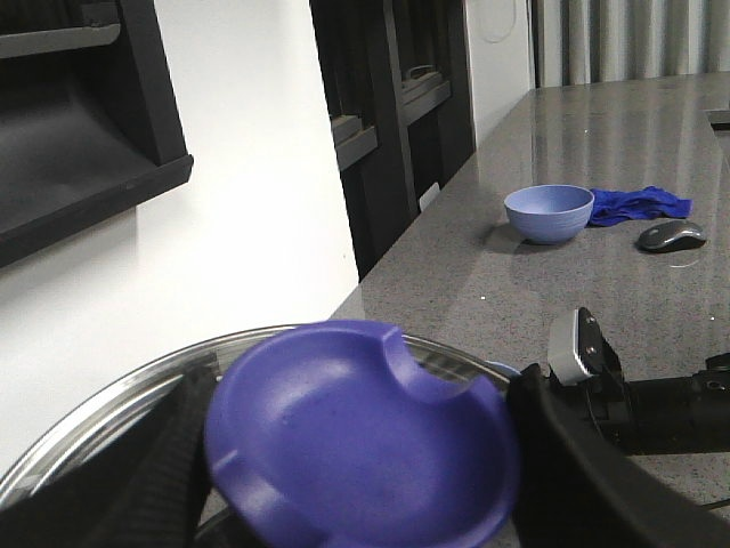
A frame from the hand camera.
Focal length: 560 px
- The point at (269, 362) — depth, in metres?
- Close to 0.115 m.
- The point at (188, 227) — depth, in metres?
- Close to 0.579 m.
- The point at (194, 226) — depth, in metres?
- Close to 0.586 m.
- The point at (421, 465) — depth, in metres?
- Close to 0.104 m.
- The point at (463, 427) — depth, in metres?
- Close to 0.108 m.
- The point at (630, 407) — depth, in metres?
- Close to 0.423 m.
